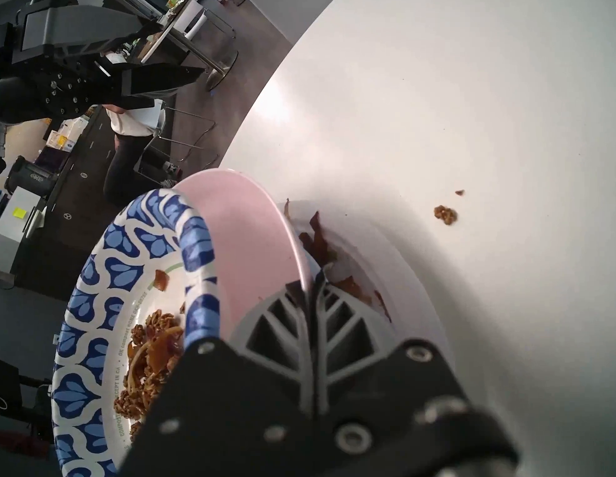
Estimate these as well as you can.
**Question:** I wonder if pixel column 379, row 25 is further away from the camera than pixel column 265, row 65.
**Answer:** no

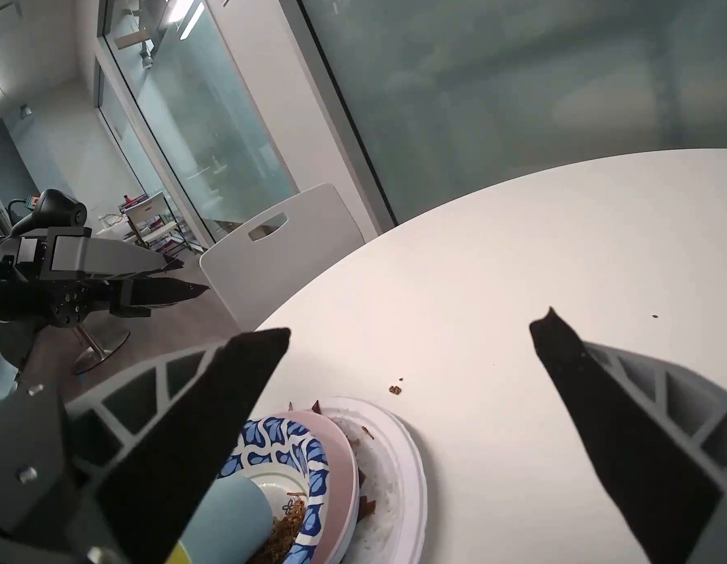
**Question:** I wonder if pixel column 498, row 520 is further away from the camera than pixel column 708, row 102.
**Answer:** no

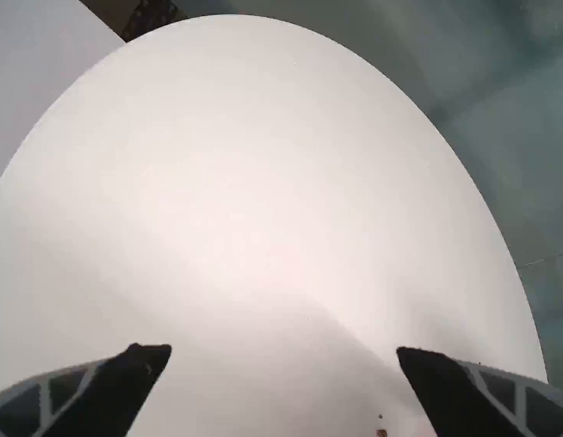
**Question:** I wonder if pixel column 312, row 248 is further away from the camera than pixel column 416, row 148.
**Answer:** no

